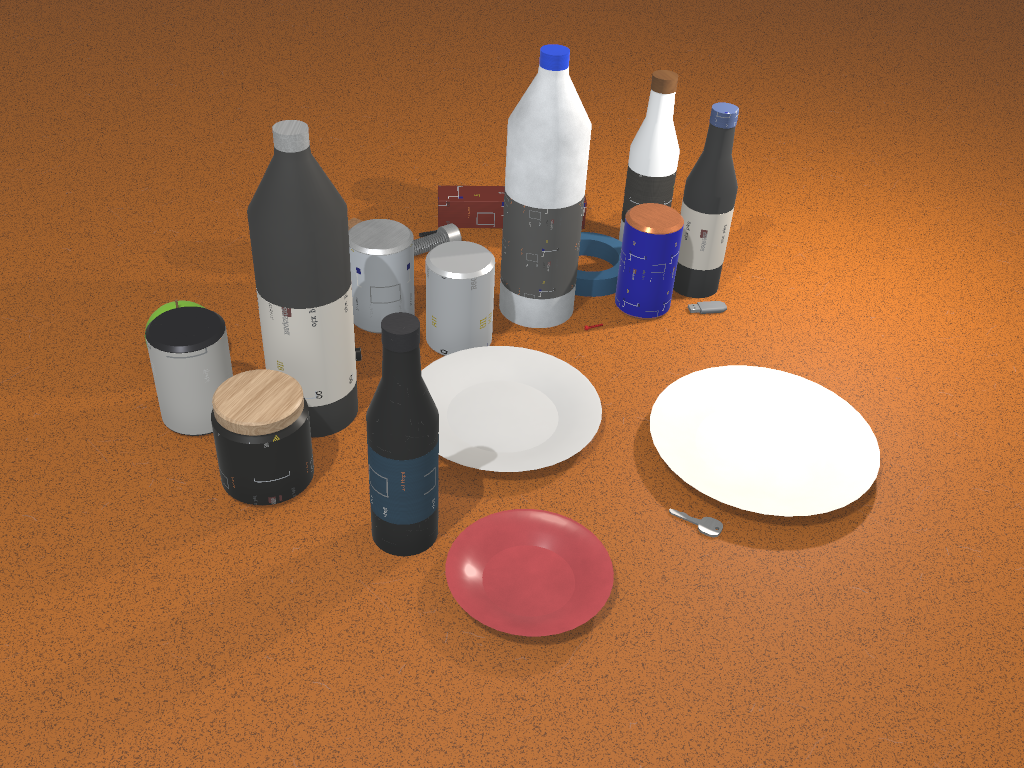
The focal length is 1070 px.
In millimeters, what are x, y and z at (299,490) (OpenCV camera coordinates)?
(-197, 99, 990)

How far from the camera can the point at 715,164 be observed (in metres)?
1.198

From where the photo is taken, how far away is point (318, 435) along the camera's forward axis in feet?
3.487

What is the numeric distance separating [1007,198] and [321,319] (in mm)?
1070

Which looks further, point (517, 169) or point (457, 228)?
point (457, 228)

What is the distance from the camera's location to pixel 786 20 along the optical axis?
2085 millimetres

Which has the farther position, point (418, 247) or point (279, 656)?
point (418, 247)

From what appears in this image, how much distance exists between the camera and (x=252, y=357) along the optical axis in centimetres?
116.1

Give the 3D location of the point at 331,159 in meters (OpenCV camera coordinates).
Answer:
(-0.260, -0.323, 1.535)

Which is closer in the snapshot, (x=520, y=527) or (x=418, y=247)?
(x=520, y=527)

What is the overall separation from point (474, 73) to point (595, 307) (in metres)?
0.710

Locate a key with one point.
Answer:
(703, 524)

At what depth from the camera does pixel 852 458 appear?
1.058m

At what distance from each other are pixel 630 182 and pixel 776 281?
221mm

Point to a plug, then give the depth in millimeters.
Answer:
(707, 307), 1267 millimeters

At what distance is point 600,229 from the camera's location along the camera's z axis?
55.67 inches

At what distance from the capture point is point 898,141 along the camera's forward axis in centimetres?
167.3

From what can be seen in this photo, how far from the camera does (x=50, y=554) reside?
3.045 ft

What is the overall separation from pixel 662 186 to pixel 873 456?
43.5cm
